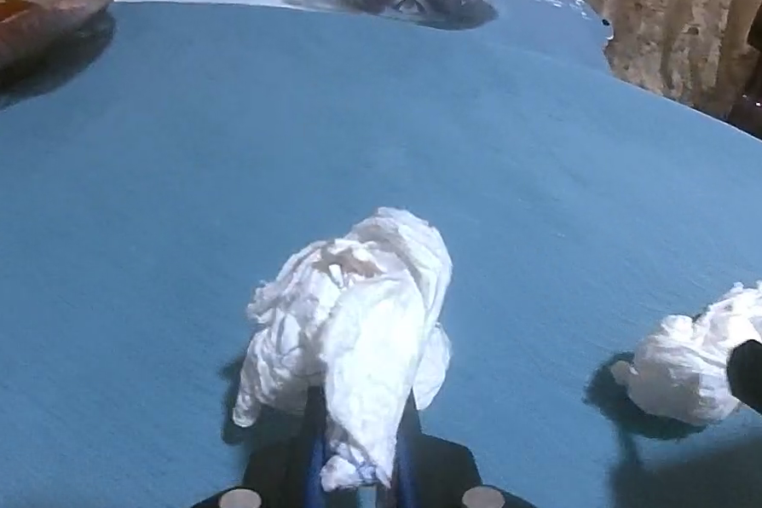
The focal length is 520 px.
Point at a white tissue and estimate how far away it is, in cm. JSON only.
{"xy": [346, 319], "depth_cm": 10.6}
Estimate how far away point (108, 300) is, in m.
0.199
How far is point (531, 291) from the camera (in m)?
0.225
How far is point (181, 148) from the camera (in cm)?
28.3
